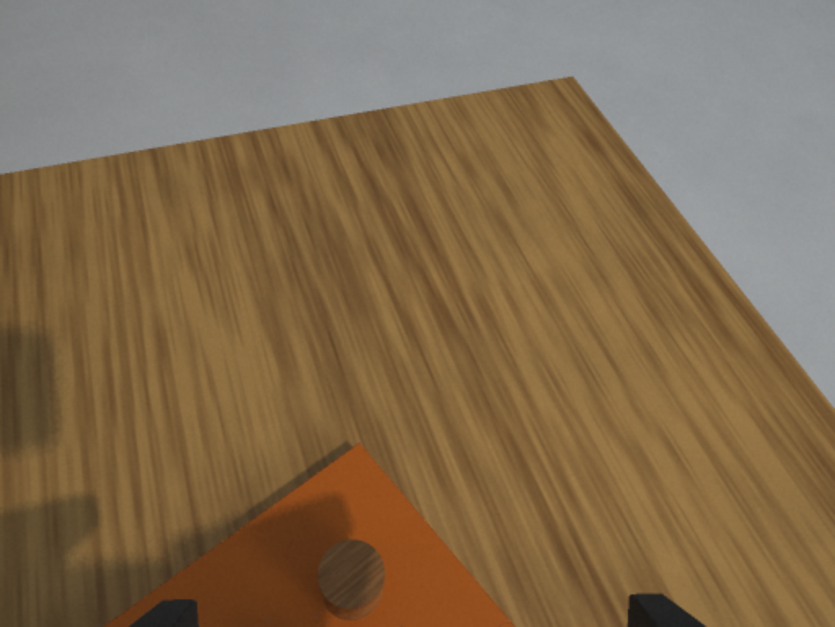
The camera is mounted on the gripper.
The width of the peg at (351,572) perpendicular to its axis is 0.8 inches.
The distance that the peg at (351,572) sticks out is 0.6 inches.
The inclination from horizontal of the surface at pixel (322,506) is 0°.
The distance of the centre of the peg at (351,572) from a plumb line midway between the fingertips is 1.3 inches.
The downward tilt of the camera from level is 54°.
